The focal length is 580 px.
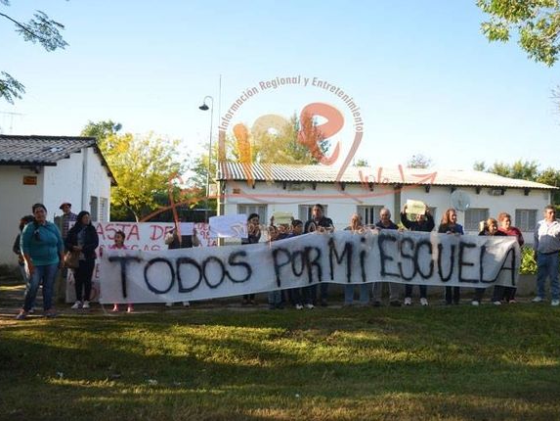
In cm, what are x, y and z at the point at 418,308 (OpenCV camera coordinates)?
(235, 166, 974)

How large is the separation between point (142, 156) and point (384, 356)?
33.7 m

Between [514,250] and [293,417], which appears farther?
[514,250]

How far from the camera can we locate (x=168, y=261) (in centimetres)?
990

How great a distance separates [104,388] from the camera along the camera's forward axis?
6.63 m

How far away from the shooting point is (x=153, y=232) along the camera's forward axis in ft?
43.0

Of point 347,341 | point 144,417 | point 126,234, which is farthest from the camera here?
point 126,234

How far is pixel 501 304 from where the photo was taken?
10266 millimetres

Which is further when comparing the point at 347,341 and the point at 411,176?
the point at 411,176

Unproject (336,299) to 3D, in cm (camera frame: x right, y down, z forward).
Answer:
(111, 173, 1130)

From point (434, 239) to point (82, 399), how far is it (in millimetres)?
6869

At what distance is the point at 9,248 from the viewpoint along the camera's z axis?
1634 cm

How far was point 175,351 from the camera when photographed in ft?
25.7

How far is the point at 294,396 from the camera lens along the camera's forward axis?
6.24 meters

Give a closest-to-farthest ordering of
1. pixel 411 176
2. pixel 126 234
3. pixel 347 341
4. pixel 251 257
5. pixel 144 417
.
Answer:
pixel 144 417
pixel 347 341
pixel 251 257
pixel 126 234
pixel 411 176

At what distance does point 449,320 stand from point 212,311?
12.6 feet

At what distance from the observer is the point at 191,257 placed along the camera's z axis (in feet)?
32.7

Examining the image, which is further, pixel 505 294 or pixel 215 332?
pixel 505 294

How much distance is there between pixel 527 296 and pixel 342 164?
2199 centimetres

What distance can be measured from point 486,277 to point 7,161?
12.9 meters

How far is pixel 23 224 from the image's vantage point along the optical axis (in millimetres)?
10697

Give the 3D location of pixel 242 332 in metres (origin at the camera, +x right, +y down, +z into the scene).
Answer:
(-0.54, 1.76, 8.38)

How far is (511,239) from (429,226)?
1.56 m
